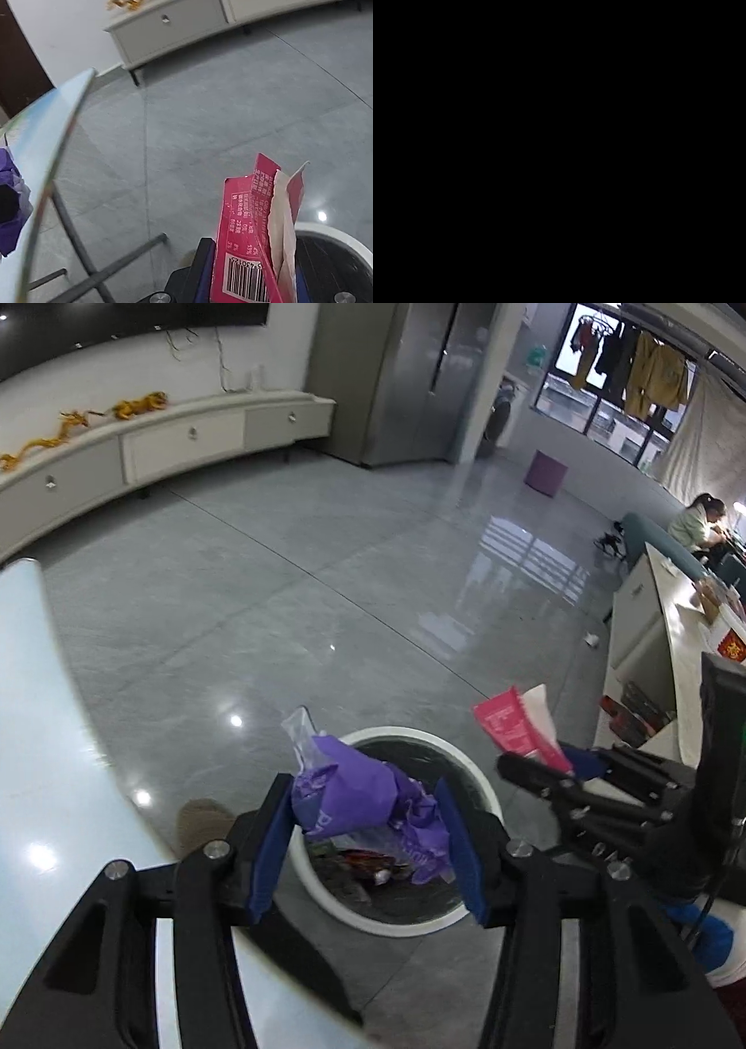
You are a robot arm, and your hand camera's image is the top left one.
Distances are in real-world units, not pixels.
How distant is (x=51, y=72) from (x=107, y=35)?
0.492m

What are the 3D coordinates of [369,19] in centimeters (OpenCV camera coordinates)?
(104.9, -85.2, 130.6)

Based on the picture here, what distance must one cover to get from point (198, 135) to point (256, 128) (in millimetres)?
216

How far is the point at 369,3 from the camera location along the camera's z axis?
150.1 centimetres

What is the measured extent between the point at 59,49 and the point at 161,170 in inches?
53.42

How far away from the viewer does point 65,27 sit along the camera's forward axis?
1631 millimetres

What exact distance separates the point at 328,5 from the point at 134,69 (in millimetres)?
1406

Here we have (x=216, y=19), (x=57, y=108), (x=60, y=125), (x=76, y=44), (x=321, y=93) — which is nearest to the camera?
(x=60, y=125)

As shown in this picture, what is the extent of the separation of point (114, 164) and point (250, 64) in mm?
779

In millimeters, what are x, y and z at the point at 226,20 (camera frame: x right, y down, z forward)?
(193, -753, 1478)

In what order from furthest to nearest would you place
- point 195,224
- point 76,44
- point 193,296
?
point 76,44 → point 195,224 → point 193,296

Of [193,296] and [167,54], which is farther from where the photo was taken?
[167,54]

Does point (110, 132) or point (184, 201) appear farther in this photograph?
point (110, 132)

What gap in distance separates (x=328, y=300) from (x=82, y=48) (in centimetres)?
200.2

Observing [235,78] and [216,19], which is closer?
[235,78]

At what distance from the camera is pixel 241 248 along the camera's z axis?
0.099m

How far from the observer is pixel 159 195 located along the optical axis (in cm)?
88.3

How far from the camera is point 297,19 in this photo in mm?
1584

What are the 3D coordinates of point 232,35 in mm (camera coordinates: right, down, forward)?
(265, -755, 1692)

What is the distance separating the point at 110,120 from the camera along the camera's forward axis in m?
1.446

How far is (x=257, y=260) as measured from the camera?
0.093 m

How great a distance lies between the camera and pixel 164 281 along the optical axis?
65.1cm

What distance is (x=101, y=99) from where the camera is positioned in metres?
1.763
